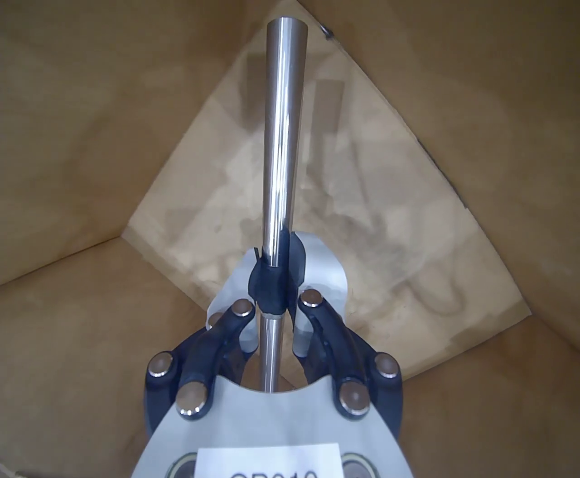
Q: How much extra distance from the camera does the box floor at column 385, row 226 have compared with the spot at pixel column 322, row 81?
A) 50 mm
B) 101 mm
C) 24 mm
A: C
Q: I want to know how far the spot at pixel column 56, row 119 is from the camera.
A) 125 mm
B) 89 mm
C) 175 mm
A: B
Q: Tell which is farther away: the spot at pixel column 425, row 228 or the shiny metal rod at column 282, row 136.
A) the shiny metal rod at column 282, row 136
B) the spot at pixel column 425, row 228
A: B
Q: The spot at pixel column 372, row 222 — depth?
A) 486 mm
B) 163 mm
C) 281 mm
A: B
Q: Which is the more faraway one, the spot at pixel column 359, row 267 or the spot at pixel column 81, row 112?
A) the spot at pixel column 359, row 267
B) the spot at pixel column 81, row 112
A: A
Q: The spot at pixel column 279, row 209 is how far from the camera?
A) 268 mm
B) 111 mm
C) 417 mm
D) 172 mm
A: B
Q: Distance of the box floor at column 385, row 226 relative to the spot at pixel column 56, row 119?
A) 136 mm
B) 196 mm
A: B
